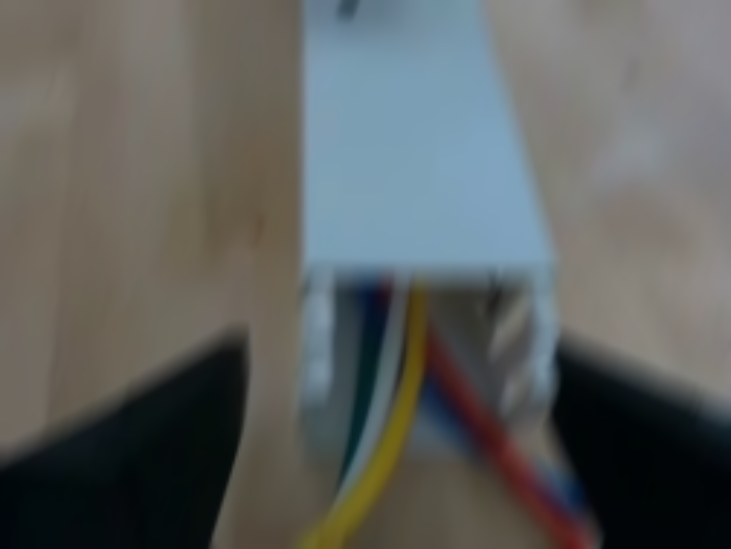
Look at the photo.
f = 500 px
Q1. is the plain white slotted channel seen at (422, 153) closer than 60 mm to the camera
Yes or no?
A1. no

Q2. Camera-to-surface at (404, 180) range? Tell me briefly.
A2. The camera is 110 mm from the surface at (404, 180).

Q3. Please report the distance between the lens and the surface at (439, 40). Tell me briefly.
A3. 139 mm or so.

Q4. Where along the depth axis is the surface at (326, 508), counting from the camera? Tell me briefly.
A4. It's roughly 118 mm from the lens.

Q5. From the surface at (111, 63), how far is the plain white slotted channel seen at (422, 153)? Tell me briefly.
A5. Close to 154 mm.

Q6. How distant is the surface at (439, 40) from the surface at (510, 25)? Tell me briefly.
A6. I'd say 120 mm.

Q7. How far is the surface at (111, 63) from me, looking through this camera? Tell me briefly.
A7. Its depth is about 197 mm.

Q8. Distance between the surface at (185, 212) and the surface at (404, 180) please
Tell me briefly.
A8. Somewhere around 85 mm.

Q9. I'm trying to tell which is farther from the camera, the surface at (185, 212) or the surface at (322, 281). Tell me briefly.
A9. The surface at (185, 212).

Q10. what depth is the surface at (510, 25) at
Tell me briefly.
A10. About 237 mm.

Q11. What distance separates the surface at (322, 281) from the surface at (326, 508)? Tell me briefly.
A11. Estimated: 59 mm.

